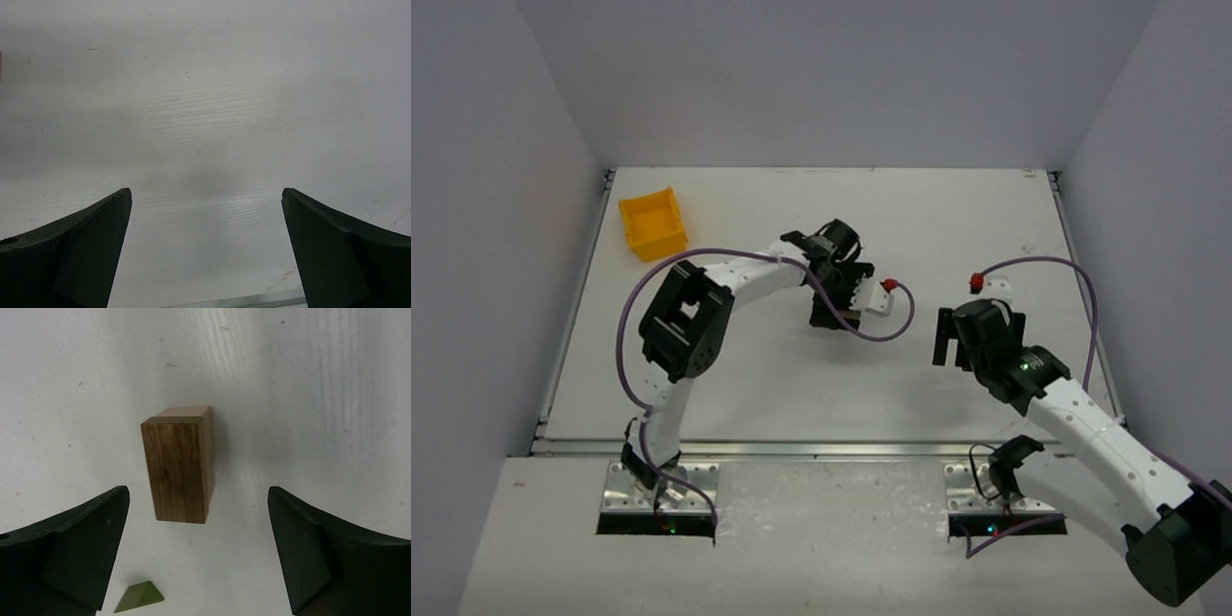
### Please estimate the fingertips' distance from the olive-green wedge at x=138, y=598.
A. 5.1 in
B. 2.4 in
C. 1.1 in
D. 0.5 in
A. 5.1 in

